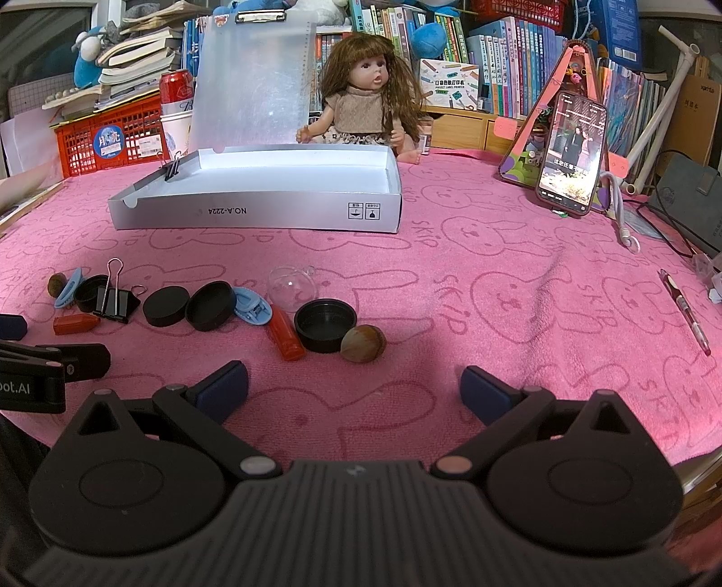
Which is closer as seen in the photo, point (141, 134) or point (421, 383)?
point (421, 383)

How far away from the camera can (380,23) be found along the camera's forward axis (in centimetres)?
53.2

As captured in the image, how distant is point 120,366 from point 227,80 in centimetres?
57.3

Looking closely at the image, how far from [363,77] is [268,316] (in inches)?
18.20

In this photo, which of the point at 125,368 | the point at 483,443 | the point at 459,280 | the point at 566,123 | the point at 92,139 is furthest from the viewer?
the point at 92,139

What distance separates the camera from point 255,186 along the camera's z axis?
1.271 feet

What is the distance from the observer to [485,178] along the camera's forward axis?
18.96 inches

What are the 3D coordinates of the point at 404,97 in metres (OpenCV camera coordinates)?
(0.080, -0.324, 0.504)

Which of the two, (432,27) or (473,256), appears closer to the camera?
(473,256)

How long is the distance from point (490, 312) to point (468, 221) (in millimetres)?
148

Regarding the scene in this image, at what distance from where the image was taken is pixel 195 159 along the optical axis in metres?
0.455

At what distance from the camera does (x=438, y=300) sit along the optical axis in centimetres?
21.1

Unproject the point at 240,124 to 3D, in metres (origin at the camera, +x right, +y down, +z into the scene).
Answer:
(-0.213, -0.297, 0.533)

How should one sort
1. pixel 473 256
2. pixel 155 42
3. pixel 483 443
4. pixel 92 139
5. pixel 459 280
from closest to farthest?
pixel 483 443, pixel 459 280, pixel 473 256, pixel 155 42, pixel 92 139

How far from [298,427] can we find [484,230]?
0.261 metres

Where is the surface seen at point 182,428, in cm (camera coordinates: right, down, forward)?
(-4.0, 3.2, 6.5)

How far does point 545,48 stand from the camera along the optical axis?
0.498m

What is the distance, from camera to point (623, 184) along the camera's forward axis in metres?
0.510

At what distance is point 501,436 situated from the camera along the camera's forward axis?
65mm

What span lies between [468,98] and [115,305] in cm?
65.9

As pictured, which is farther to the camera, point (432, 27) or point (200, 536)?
point (432, 27)

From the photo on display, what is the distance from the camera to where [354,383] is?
15.9 centimetres

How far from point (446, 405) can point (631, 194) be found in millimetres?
649
